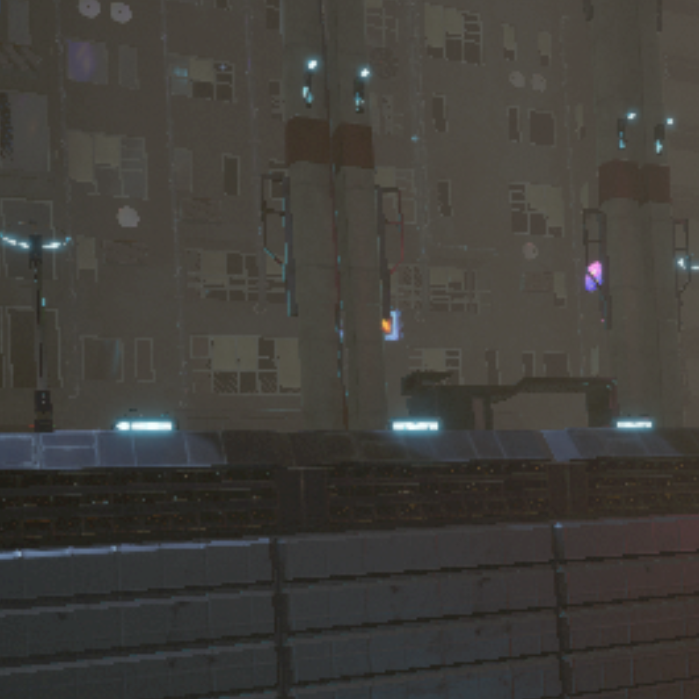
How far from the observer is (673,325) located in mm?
24817

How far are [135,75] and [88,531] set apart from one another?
18.1m

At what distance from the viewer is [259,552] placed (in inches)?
594

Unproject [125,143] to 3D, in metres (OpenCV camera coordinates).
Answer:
(-6.78, -5.90, 28.23)

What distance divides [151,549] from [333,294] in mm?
9005

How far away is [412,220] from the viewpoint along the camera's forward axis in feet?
101

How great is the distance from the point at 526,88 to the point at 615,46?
7.43 m

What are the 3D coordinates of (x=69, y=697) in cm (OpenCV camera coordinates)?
(-470, 585, 1349)

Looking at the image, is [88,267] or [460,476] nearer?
[460,476]

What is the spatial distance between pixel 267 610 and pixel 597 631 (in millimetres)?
7172

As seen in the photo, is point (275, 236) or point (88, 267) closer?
point (88, 267)

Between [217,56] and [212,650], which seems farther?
[217,56]

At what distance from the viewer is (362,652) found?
598 inches

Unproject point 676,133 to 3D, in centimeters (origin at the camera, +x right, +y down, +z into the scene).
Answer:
(1436, -899, 3896)

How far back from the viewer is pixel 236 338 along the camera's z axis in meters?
27.7

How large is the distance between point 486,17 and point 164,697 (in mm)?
27656

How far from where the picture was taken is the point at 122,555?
565 inches

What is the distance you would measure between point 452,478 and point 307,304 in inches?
247

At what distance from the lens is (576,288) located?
31773 mm

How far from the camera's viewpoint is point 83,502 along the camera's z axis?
15063 millimetres

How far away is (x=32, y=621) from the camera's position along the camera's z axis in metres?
13.6

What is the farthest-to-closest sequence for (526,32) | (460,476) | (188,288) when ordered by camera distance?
(526,32)
(188,288)
(460,476)

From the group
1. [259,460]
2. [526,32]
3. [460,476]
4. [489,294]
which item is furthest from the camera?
[526,32]
